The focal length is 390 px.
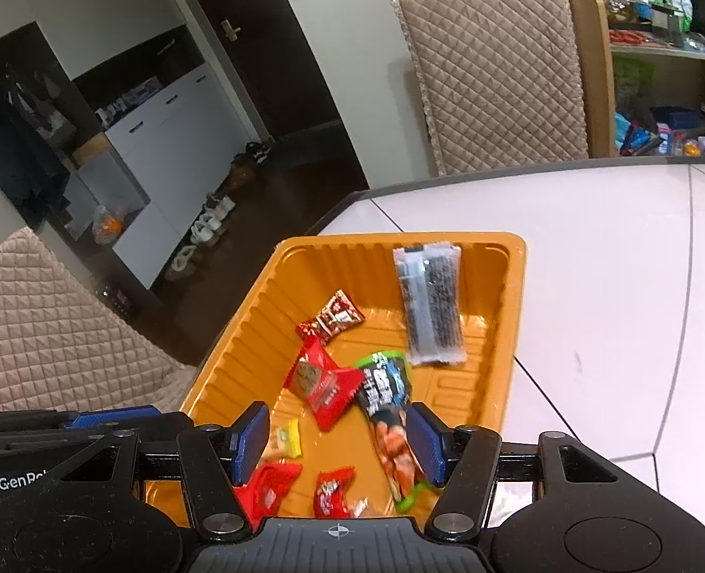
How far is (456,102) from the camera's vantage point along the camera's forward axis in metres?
0.911

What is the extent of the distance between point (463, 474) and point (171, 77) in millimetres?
2917

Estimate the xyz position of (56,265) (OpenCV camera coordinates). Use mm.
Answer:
(-620, -57, 649)

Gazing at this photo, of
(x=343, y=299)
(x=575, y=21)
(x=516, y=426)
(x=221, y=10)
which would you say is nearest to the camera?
(x=516, y=426)

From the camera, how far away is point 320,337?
1.103ft

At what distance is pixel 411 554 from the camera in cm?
4.8

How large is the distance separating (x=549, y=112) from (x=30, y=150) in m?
2.160

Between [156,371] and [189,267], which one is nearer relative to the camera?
[156,371]

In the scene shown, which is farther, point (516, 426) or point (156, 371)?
point (156, 371)

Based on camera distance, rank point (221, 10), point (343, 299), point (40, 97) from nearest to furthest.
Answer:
point (343, 299), point (40, 97), point (221, 10)

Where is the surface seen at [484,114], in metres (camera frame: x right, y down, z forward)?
(0.345, -0.454, 0.913)

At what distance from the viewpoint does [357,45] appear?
1.060 metres

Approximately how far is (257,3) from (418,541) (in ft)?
9.991

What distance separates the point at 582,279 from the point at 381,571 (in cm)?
32.5

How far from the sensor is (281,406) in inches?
12.29

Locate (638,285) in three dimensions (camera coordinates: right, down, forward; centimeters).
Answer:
(24.8, -0.6, 27.2)

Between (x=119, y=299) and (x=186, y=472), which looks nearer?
(x=186, y=472)

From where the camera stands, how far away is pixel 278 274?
34.1 cm

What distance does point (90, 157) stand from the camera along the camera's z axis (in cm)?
171.1

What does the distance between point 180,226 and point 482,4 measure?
6.561 ft

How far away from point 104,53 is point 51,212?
3.157ft

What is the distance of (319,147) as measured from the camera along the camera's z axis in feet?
8.525

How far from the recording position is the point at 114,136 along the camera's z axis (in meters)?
1.710
